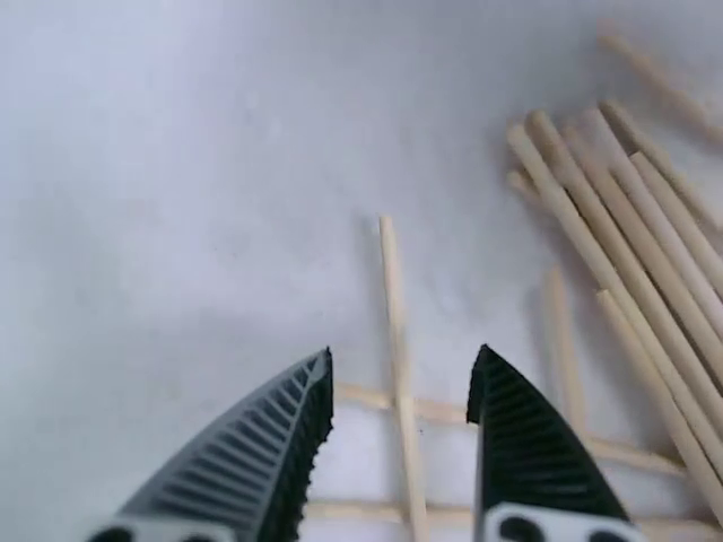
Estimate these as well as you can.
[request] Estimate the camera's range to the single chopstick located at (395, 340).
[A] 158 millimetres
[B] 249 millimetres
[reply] A
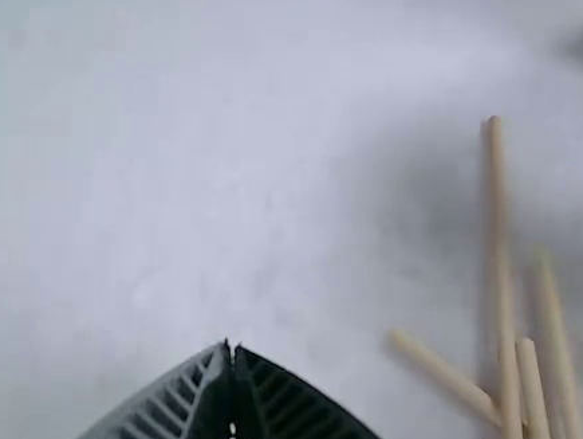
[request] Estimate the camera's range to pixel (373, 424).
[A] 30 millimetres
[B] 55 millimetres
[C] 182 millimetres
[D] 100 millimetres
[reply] C
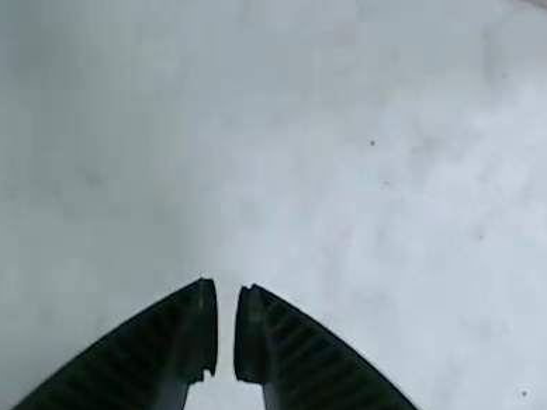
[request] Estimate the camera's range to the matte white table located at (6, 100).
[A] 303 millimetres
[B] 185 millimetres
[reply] B
